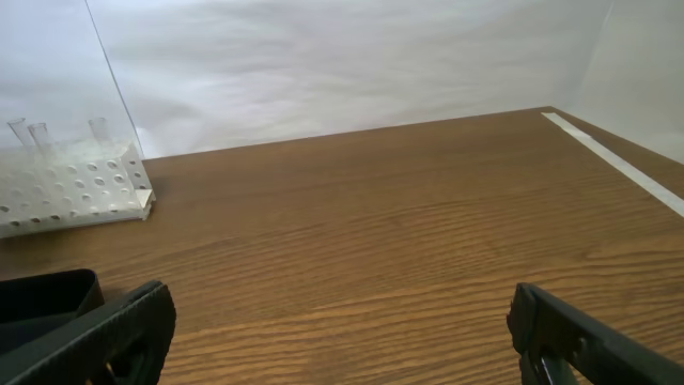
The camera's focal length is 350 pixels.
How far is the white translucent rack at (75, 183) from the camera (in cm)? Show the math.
Actual size ≈ 10.4 cm
Edges: (67, 142), (78, 226)
Size in pixels = √((78 - 67)² + (226 - 142)²) = 85 px
Distance = focal length × actual size / size in pixels = 350 × 10.4 / 85 = 42.8 cm
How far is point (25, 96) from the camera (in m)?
0.506
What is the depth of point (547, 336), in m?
0.076
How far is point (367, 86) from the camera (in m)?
0.601
